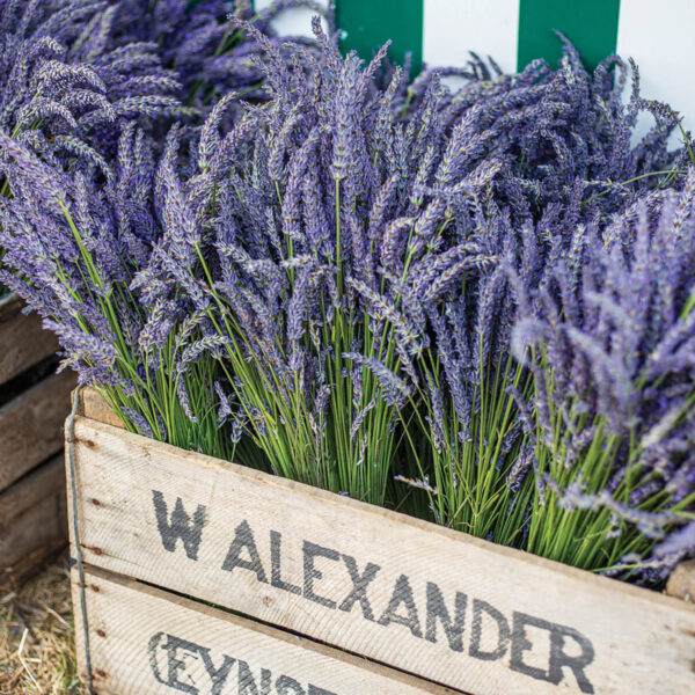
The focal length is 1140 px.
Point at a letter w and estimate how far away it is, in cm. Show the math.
Position in the image: (178, 525)
Edges: (152, 491), (197, 558)
Size in pixels = sqrt((197 - 152)^2 + (558 - 491)^2) = 81 px
Actual size ≈ 7.8 cm
Depth = focal length * actual size / size in pixels = 1140 * 7.8 / 81 = 109.8 cm
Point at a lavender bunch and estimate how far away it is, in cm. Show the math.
Position in the image: (320, 258)
Edges: (316, 22), (320, 484)
Size in pixels = sqrt((320 - 316)^2 + (484 - 22)^2) = 462 px
Actual size ≈ 42.2 cm
Depth = focal length * actual size / size in pixels = 1140 * 42.2 / 462 = 104.1 cm
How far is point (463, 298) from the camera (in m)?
1.028
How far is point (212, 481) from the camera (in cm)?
106.8
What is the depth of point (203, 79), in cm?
132.7
